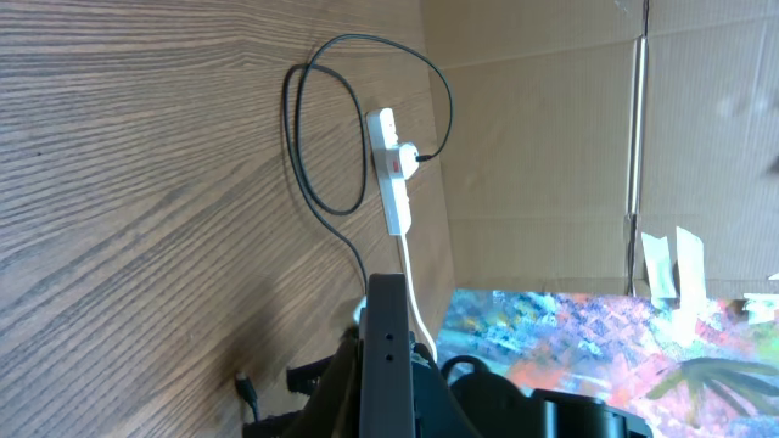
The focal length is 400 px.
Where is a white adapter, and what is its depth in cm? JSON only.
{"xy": [396, 163], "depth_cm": 59.7}
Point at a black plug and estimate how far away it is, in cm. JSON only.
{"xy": [245, 388], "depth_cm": 33.9}
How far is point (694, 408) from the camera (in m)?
1.031
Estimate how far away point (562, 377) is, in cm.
112.6
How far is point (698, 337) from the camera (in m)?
0.957
